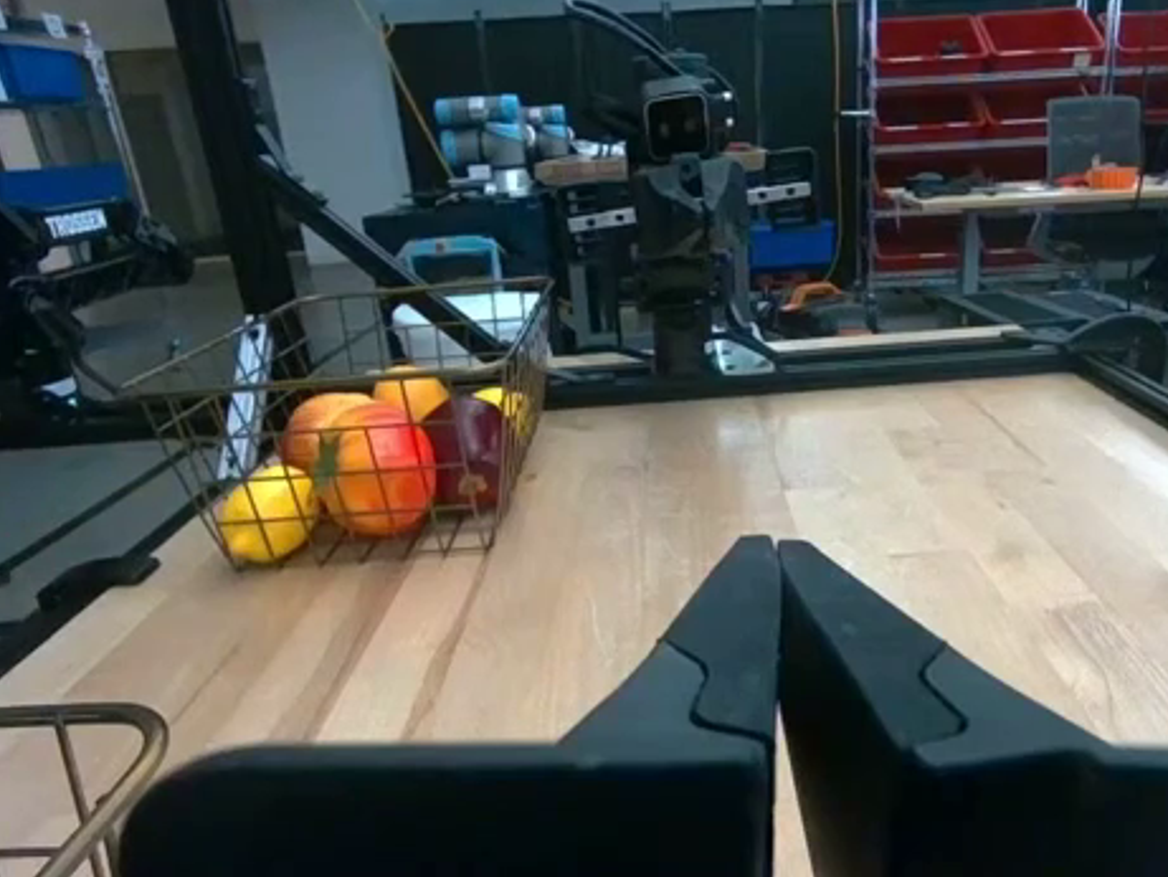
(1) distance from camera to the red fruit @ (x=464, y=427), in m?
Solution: roughly 0.536 meters
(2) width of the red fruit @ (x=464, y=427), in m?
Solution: roughly 0.044 meters
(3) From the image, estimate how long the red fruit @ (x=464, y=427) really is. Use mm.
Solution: roughly 73 millimeters
